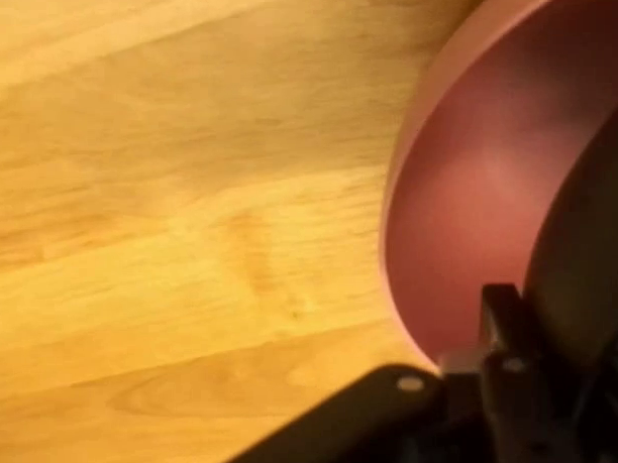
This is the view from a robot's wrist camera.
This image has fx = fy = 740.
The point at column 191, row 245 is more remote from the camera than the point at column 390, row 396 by 20.4 centimetres.
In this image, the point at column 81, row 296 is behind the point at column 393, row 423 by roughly 23.7 centimetres.
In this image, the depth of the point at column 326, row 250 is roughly 31.3 centimetres.
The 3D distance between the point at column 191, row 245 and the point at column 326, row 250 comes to 5.7 centimetres.
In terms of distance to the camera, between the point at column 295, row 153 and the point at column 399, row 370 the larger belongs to the point at column 295, row 153.
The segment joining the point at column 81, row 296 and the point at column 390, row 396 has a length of 25.9 centimetres.
